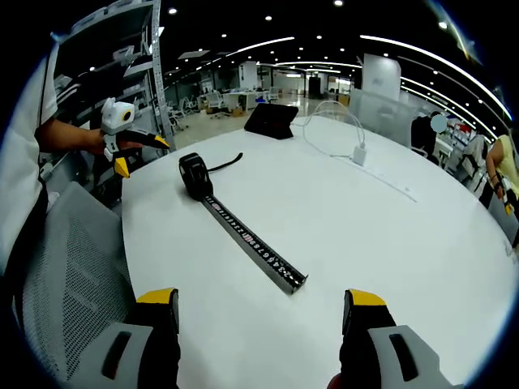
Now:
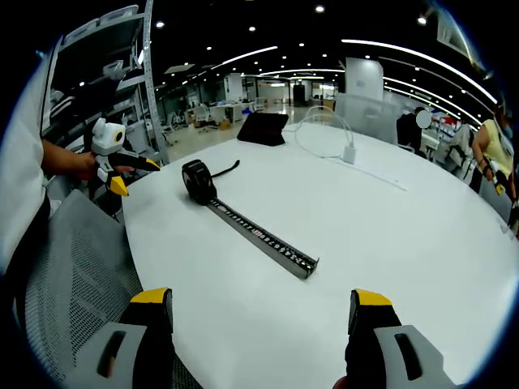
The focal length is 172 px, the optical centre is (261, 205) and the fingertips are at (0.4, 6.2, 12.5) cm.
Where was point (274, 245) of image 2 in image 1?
[263, 254]
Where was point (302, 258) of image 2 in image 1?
[291, 272]
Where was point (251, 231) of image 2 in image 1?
[242, 235]
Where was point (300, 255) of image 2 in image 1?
[289, 268]
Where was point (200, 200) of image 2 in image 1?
[195, 196]
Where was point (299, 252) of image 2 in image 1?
[288, 264]
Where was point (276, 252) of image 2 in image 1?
[264, 262]
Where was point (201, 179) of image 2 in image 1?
[196, 175]
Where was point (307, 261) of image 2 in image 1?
[295, 275]
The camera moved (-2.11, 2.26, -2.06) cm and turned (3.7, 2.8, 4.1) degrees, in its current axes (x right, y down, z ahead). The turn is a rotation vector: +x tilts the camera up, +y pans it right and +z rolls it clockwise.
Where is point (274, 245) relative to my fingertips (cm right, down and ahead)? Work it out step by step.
Same point in image 1: (263, 254)
Lens distortion: small
Corrected for the turn = (263, 254) rotated by (-3.7, -2.8, -4.1) degrees = (259, 266)
Shift in y = 266 - 245 = 21 px
Pixels from centre = 266 - 205 = 61 px
Depth = (focal length * move down - pixels from centre * move ahead) / shift = (172 * 2.26 - 61 * (-2.06)) / 21 = (388.72 - (-125.66)) / 21 = 514.38 / 21 = 24.5 cm
Right of the camera ~ 1.8 cm
Down from the camera ~ 5.9 cm
Offset = (right, down, depth) - fingertips = (1.8, 5.9, 24.5) - (0.4, 6.2, 12.5) = (1.4, -0.3, 12.0) cm
Between the fingers? no
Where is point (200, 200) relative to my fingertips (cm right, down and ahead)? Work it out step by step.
Same point in image 1: (195, 196)
Lens distortion: small
Corrected for the turn = (195, 196) rotated by (-3.7, -2.8, -4.1) degrees = (185, 212)
Shift in x = 185 - 200 = -15 px
Pixels from centre = 185 - 261 = -76 px
Depth = (focal length * move right - pixels from centre * move ahead) / shift = (172 * (-2.11) - (-76) * (-2.06)) / (-15) = (-362.92 - 156.56) / (-15) = -519.48 / (-15) = 34.6 cm
Right of the camera ~ -12.9 cm
Down from the camera ~ -1.0 cm
Offset = (right, down, depth) - fingertips = (-12.9, -1.0, 34.6) - (0.4, 6.2, 12.5) = (-13.3, -7.2, 22.1) cm
Between the fingers? no
